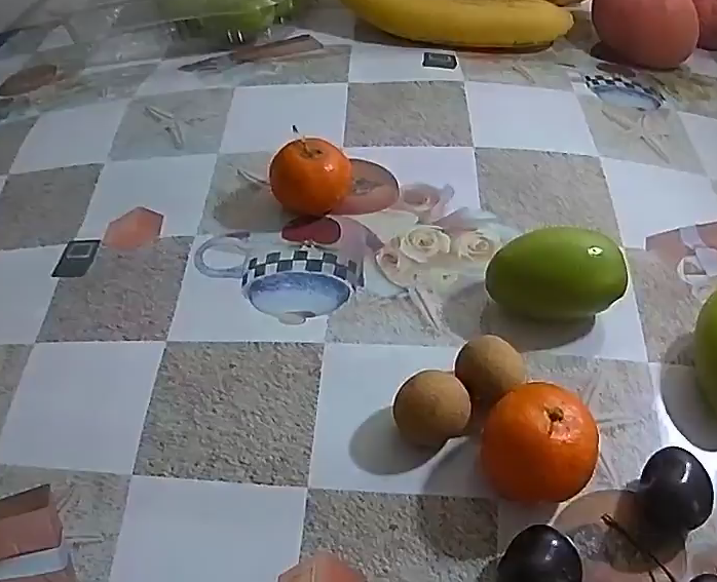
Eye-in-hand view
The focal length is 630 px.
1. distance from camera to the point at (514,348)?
22.4 cm.
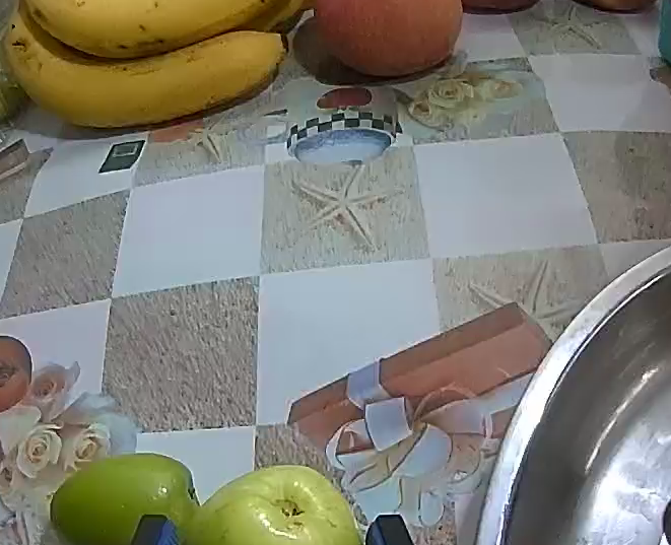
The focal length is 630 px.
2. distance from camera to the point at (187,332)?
24.0 cm.
